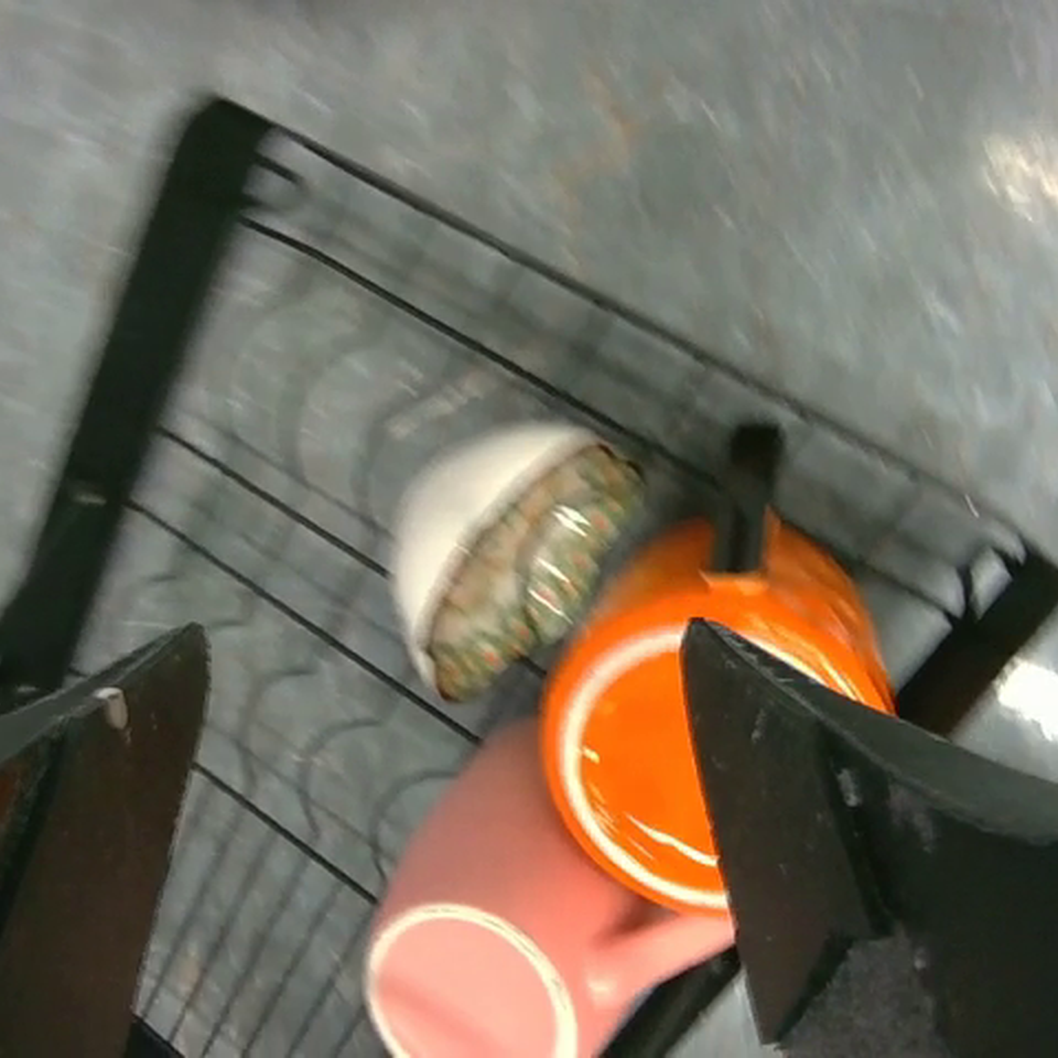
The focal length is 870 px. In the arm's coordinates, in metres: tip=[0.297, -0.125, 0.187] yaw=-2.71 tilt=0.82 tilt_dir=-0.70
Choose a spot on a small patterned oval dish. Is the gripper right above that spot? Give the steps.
Small patterned oval dish: pixel (512, 545)
Spot straight below the gripper: (650, 514)
Gap right in the image ≈ -0.046 m
Gap up in the image ≈ -0.012 m
Image right, in the arm's axes = (cos(yaw), sin(yaw)) = (cos(-2.71), sin(-2.71)) = (-0.908, -0.418)
Image up, in the arm's axes = (-sin(yaw), cos(yaw)) = (0.418, -0.908)
Move = gap right × image right + gap up × image up = -0.046 × (-0.908, -0.418) + (-0.012) × (0.418, -0.908) = (0.037, 0.030) m
New position = tip + move = (0.297, -0.125) + (0.037, 0.030) = (0.334, -0.095) m
Distance to move = √(0.037² + 0.030²) = 0.048 m
Lined up (within 0.02 m)? 0.048 ≥ 0.02, so no
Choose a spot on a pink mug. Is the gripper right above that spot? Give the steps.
Pink mug: pixel (508, 948)
Spot straight below the gripper: (650, 514)
Gap right in the image ≈ -0.006 m
Gap up in the image ≈ -0.091 m
Image right, in the arm's axes = (cos(yaw), sin(yaw)) = (cos(-2.71), sin(-2.71)) = (-0.908, -0.418)
Image up, in the arm's axes = (-sin(yaw), cos(yaw)) = (0.418, -0.908)
Move = gap right × image right + gap up × image up = -0.006 × (-0.908, -0.418) + (-0.091) × (0.418, -0.908) = (-0.033, 0.085) m
New position = tip + move = (0.297, -0.125) + (-0.033, 0.085) = (0.264, -0.040) m
Distance to move = √((-0.033)² + 0.085²) = 0.091 m
Lined up (within 0.02 m)? 0.091 ≥ 0.02, so no
